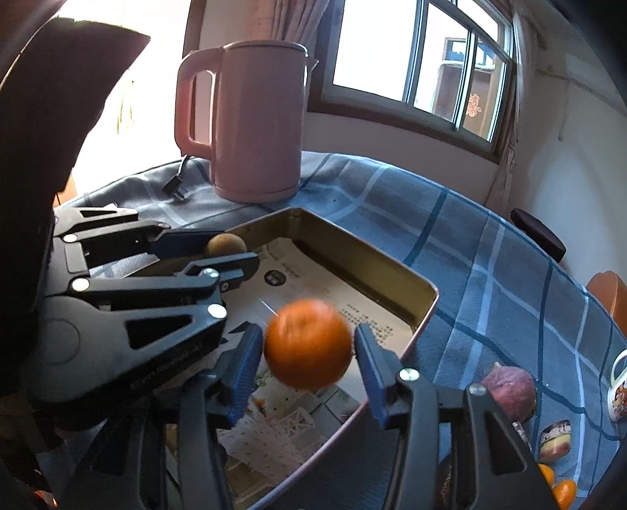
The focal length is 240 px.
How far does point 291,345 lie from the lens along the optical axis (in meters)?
0.10

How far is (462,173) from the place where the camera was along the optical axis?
4.788ft

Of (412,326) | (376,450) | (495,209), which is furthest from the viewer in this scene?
(495,209)

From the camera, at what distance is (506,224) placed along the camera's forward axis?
25.7cm

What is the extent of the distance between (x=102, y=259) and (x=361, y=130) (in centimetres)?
123.5

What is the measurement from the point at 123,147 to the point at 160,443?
1.86 metres

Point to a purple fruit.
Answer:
(510, 392)

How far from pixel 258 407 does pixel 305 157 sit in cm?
41.8

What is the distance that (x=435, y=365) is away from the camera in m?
0.15

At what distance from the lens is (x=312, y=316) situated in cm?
10.4

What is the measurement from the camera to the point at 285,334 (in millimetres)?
101

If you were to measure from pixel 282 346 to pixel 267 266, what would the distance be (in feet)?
0.40

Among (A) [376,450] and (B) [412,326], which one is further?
(B) [412,326]

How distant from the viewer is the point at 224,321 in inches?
3.38

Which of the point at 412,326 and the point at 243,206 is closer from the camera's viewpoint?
the point at 412,326

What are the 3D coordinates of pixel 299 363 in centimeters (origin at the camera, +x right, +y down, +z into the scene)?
(-0.3, 4.0, 9.5)

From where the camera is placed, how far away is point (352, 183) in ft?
1.13

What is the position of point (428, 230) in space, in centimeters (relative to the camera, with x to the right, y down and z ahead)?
(16.0, -4.9, 28.0)
